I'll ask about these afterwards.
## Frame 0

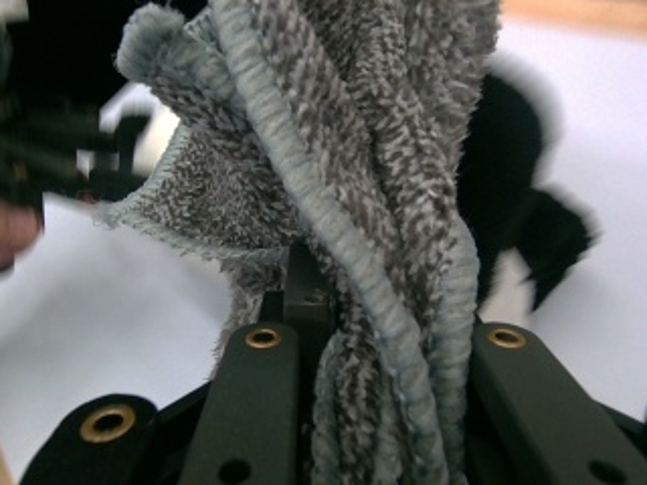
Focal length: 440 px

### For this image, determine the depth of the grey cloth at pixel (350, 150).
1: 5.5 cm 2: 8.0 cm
2

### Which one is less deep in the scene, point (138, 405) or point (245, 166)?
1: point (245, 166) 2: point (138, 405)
2

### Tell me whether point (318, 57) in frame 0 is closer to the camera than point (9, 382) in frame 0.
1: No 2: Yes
2

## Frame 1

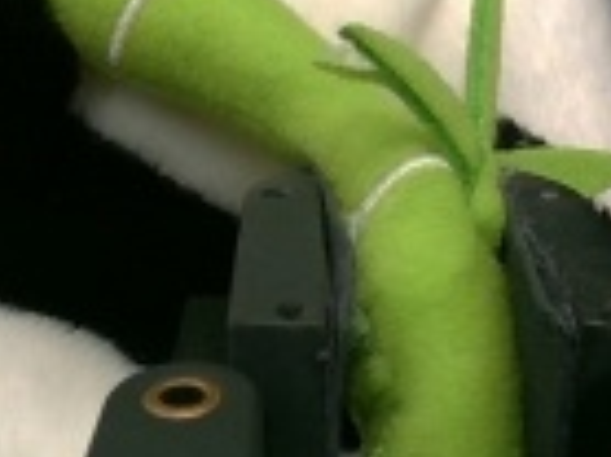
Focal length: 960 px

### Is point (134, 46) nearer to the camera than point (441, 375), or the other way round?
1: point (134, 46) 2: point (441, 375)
2

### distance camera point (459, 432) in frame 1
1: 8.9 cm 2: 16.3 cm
1

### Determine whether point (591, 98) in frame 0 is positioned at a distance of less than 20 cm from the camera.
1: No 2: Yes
1

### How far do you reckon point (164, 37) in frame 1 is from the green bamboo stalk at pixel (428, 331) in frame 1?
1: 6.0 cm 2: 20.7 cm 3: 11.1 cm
1

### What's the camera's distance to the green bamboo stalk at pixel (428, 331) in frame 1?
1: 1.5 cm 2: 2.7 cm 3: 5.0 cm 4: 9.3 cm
4

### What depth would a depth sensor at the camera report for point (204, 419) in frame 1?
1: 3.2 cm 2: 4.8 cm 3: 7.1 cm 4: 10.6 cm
3

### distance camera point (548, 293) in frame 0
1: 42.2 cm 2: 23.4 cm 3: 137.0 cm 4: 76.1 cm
2

